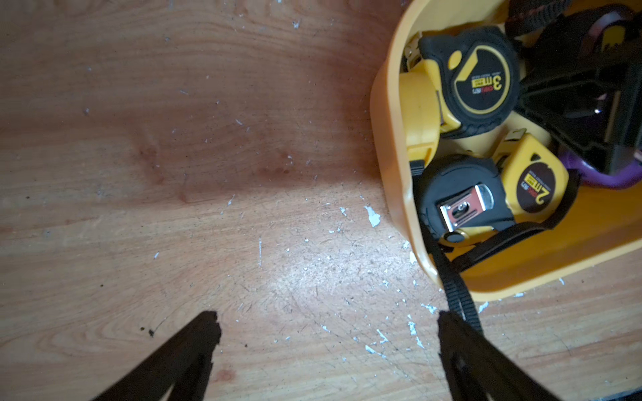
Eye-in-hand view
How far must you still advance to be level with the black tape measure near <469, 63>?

3.8 in

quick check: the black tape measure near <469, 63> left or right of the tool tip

right

